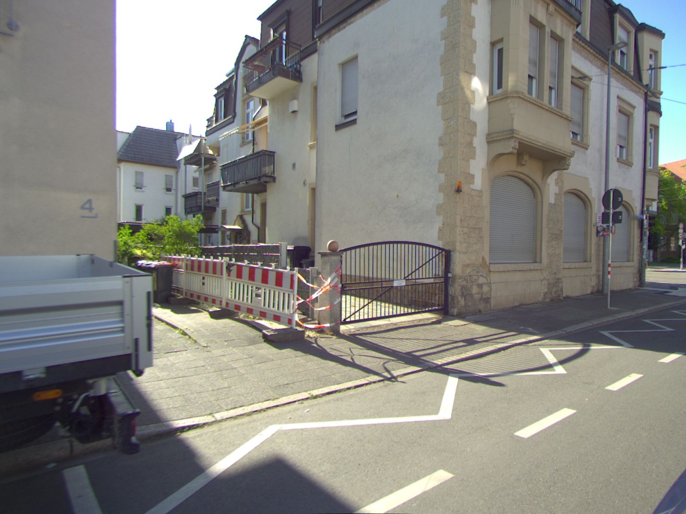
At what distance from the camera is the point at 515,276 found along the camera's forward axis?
11203mm

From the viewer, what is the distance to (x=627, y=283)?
1672 centimetres

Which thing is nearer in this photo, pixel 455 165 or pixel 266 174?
pixel 455 165

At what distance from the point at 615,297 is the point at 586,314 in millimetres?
4368

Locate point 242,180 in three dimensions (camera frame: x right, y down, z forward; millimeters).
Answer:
(-4406, -3237, 18827)

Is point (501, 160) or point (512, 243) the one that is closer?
point (501, 160)

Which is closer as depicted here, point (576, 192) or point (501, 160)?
point (501, 160)

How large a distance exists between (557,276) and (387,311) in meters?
6.17

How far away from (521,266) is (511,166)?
8.44ft

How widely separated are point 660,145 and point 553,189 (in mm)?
10438

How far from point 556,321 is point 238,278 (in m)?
6.75

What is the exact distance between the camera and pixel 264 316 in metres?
7.86

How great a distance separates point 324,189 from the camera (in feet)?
45.7

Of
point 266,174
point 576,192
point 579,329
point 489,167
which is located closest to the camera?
point 579,329

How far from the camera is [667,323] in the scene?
29.1 feet

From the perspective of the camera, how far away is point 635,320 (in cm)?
932

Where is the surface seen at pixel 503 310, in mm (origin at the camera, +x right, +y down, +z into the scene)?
(3947, 1257, 10277)

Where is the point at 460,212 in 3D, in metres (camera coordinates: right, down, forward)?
(2.72, -1.00, 9.76)

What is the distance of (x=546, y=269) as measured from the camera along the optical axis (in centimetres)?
1222

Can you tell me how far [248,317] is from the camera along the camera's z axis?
8234 millimetres

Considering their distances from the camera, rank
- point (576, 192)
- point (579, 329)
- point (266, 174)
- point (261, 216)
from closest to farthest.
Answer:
point (579, 329)
point (576, 192)
point (266, 174)
point (261, 216)

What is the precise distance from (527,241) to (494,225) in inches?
65.4

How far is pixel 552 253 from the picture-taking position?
488 inches
